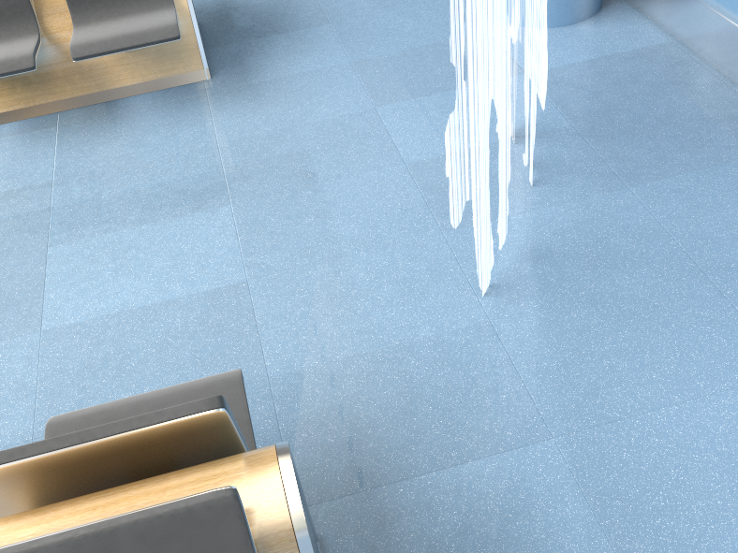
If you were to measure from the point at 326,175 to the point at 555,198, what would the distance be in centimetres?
94

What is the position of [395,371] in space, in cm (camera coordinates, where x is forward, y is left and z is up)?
(259, -8, -30)

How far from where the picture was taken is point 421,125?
12.0 ft

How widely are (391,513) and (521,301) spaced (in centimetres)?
89

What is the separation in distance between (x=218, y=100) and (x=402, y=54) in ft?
3.12

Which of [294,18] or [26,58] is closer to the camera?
[26,58]

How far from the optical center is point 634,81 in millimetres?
3733

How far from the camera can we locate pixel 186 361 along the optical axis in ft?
8.91

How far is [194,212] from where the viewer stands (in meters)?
3.33

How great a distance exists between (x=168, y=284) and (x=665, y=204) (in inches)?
72.6

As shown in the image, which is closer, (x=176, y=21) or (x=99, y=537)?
(x=99, y=537)

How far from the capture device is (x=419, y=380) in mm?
2554

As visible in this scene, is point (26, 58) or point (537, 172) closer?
point (537, 172)

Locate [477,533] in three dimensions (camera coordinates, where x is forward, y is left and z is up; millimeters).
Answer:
(2152, -277, -659)

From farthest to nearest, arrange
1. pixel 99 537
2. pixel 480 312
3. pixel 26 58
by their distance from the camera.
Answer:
1. pixel 26 58
2. pixel 480 312
3. pixel 99 537

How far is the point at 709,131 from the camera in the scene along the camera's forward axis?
3.38 m

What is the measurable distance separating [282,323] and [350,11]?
2456mm

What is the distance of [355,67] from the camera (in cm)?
412

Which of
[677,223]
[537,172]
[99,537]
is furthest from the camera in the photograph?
[537,172]

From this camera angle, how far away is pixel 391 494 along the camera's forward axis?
2264 mm

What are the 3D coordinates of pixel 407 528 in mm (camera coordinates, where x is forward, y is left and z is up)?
(2184, -101, -656)

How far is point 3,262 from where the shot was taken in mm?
3218

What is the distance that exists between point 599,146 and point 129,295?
194cm
